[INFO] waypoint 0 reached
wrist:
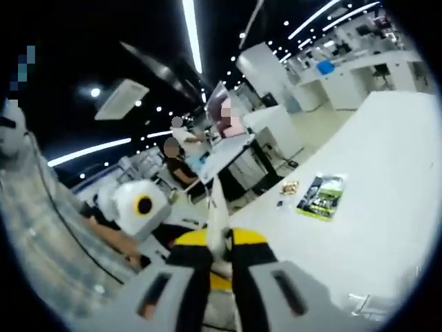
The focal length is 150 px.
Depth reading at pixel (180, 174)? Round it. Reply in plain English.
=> Estimated at 164 centimeters.
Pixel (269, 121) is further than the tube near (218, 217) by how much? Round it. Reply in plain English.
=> 166 centimeters behind.
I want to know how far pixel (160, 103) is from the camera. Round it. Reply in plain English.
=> Maybe 396 centimeters.
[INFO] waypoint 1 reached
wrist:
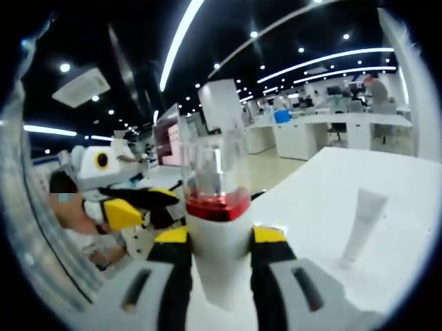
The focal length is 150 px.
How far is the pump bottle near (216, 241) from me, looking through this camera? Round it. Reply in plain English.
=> Looks like 8 centimeters.
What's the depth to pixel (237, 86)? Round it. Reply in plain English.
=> Depth: 490 centimeters.
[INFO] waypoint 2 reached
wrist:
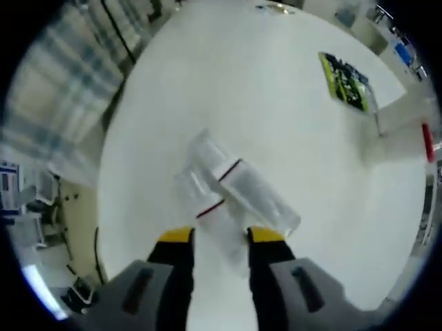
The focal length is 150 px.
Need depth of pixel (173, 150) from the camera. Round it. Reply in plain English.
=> Maybe 15 centimeters.
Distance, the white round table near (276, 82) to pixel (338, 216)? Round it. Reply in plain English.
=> ~19 centimeters
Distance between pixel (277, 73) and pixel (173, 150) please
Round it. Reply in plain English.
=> 17 centimeters or so.
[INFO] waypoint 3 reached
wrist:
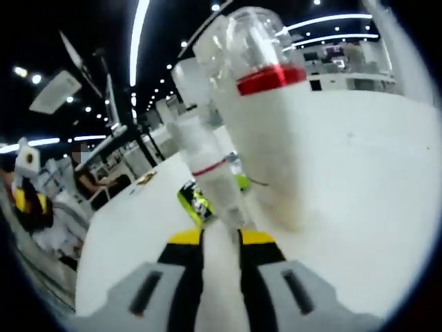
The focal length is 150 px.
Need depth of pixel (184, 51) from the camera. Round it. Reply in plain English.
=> Depth: 317 centimeters.
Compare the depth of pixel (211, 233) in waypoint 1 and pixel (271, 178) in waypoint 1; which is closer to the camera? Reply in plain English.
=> Closer: pixel (211, 233) in waypoint 1
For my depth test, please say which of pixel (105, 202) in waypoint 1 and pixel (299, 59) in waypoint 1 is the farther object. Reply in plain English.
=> The farther one is pixel (299, 59) in waypoint 1.
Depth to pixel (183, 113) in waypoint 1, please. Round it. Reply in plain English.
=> Its depth is about 521 centimeters.
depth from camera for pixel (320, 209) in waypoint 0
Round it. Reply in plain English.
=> Pixel (320, 209) in waypoint 0 sits about 29 centimeters away.
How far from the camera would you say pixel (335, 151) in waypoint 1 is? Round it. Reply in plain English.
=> I'd estimate 69 centimeters.
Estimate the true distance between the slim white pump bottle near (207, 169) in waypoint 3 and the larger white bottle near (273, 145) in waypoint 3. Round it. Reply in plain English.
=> 5 centimeters or so.
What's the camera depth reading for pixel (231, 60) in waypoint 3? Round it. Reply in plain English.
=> Roughly 8 centimeters from the viewpoint.
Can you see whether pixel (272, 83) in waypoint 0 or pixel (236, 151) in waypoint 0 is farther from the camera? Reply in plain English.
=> Pixel (272, 83) in waypoint 0 sits farther back.
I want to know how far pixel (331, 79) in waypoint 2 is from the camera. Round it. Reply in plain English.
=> That's 14 centimeters.
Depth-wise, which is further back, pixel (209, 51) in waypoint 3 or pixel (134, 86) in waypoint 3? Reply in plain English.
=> It's pixel (134, 86) in waypoint 3.
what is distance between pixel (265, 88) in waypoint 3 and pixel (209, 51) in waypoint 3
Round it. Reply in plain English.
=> Roughly 7 centimeters.
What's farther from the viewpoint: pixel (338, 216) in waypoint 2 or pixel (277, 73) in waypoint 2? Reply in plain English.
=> Pixel (277, 73) in waypoint 2 is further away.
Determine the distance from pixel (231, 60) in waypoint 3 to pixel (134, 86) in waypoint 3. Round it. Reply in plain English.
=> Around 527 centimeters, point to point.
